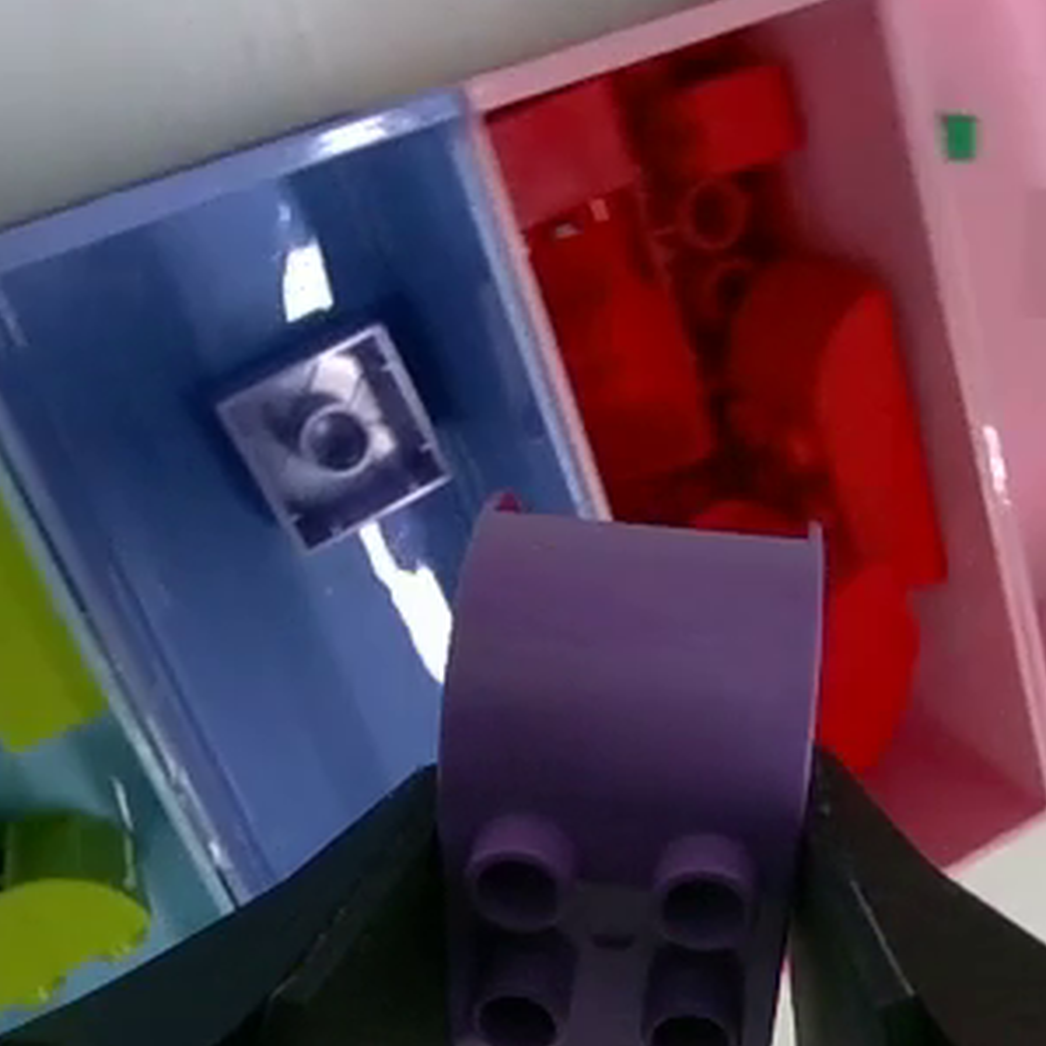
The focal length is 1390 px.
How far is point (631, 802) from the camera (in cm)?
11.9
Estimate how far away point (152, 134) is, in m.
0.24
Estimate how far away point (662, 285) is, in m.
0.26
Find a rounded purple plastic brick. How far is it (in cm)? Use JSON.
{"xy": [634, 666], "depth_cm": 11.7}
